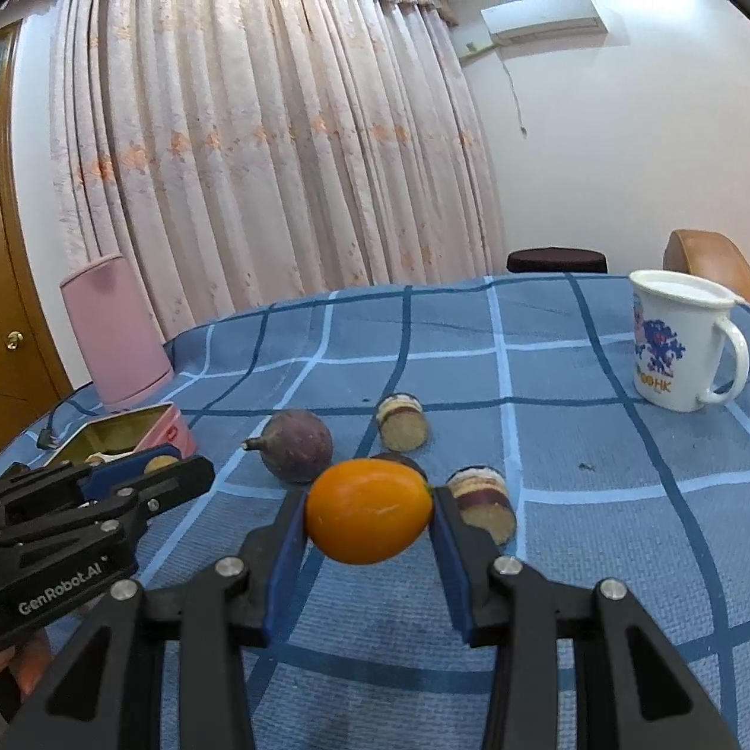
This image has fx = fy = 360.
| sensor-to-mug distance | 20cm |
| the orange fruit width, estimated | 4cm |
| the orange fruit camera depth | 10cm |
